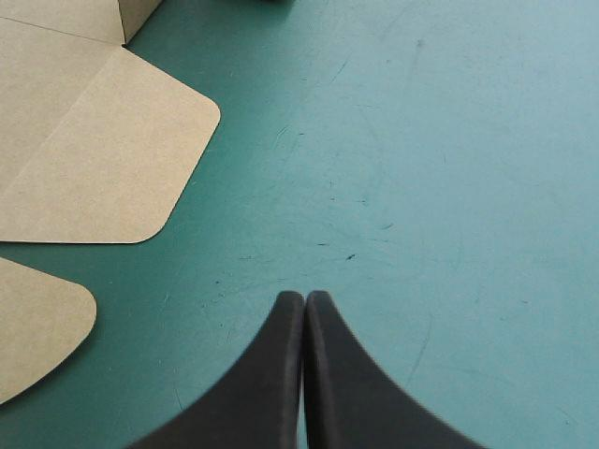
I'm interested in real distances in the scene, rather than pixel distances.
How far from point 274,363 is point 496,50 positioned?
38.4cm

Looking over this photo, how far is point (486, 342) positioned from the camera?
253 millimetres

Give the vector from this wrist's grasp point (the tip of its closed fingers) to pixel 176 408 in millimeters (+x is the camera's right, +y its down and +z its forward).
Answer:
(-61, 68, 104)

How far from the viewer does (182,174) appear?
0.30 meters

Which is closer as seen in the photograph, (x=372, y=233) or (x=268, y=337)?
(x=268, y=337)

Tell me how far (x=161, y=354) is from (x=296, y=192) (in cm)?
12.5

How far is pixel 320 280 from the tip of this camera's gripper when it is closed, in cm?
14.6

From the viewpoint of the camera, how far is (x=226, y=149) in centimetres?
31.5

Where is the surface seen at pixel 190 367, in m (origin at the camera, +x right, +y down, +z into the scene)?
(-0.055, 0.084, 0.237)

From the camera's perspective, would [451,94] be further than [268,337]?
Yes

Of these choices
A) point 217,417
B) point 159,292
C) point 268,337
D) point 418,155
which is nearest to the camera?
point 217,417

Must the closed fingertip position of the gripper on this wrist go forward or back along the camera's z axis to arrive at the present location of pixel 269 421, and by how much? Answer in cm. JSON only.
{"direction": "back", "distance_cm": 5.7}

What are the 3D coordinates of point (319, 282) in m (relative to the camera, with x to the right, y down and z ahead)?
(0.012, 0.046, 0.267)

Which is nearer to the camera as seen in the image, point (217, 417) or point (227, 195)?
point (217, 417)

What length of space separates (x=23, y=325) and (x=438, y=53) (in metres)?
0.35

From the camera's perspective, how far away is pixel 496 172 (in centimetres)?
31.9

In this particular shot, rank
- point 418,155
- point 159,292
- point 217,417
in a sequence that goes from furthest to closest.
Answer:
point 418,155 > point 159,292 > point 217,417

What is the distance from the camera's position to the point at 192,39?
1.227ft

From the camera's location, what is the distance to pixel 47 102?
326mm

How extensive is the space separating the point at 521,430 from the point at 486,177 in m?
0.16

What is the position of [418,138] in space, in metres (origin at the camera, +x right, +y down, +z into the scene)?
(0.086, -0.046, 0.332)

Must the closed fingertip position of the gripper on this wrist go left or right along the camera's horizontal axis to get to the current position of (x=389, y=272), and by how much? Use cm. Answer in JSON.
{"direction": "right", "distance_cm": 5.2}

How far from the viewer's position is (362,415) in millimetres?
67

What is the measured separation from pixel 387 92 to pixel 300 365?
292mm

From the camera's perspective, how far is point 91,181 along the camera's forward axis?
0.29m

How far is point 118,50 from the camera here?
0.36m

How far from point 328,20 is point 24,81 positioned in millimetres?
242
